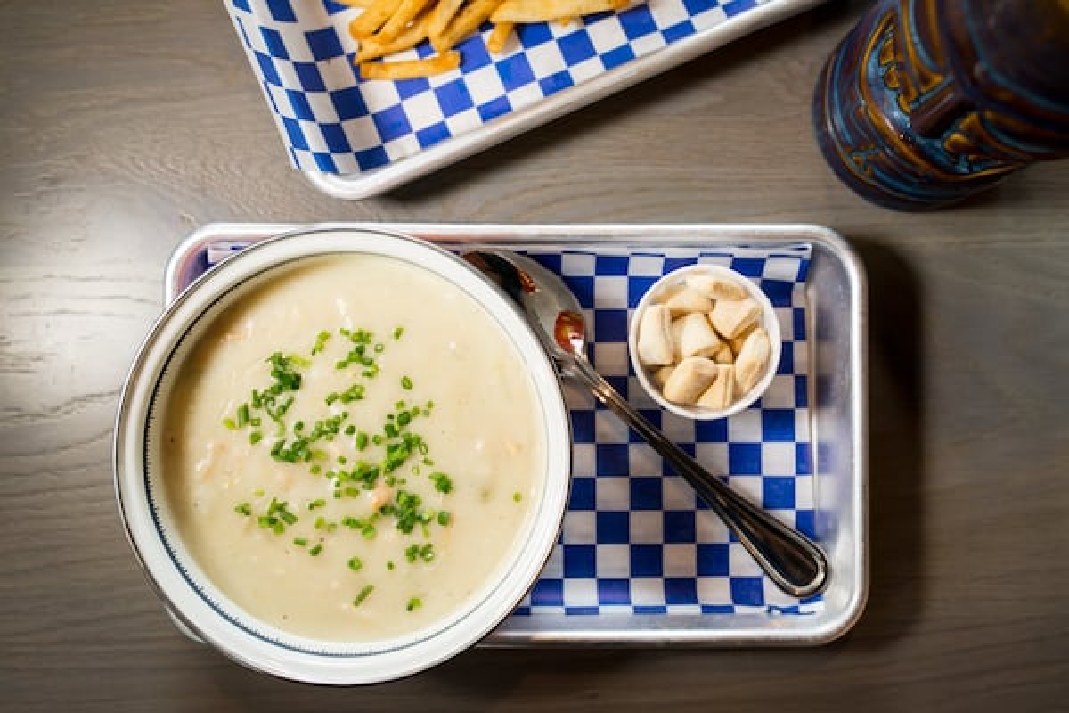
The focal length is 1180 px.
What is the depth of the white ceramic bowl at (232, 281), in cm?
43.2
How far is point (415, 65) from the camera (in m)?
0.507
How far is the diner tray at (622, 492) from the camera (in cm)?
50.7
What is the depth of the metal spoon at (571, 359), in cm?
48.3
